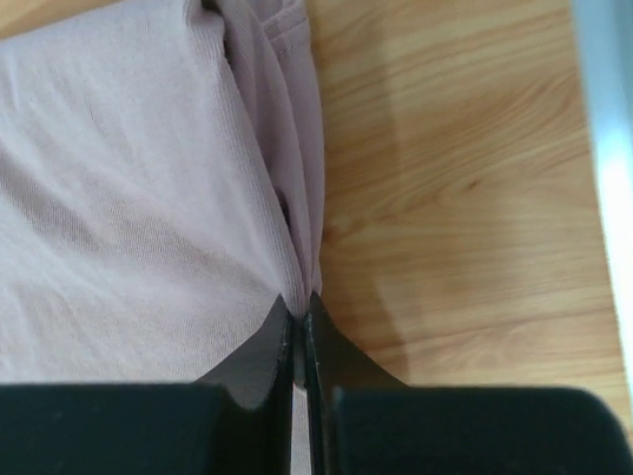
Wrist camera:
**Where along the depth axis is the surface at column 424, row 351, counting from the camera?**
16.2 centimetres.

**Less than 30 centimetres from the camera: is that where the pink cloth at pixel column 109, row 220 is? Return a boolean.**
True

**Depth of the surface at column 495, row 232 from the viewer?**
14.3 centimetres.

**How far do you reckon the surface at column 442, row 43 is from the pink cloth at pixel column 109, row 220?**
13.1 centimetres.

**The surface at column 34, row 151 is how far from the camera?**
17.4 centimetres.

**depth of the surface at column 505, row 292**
14.8 centimetres.

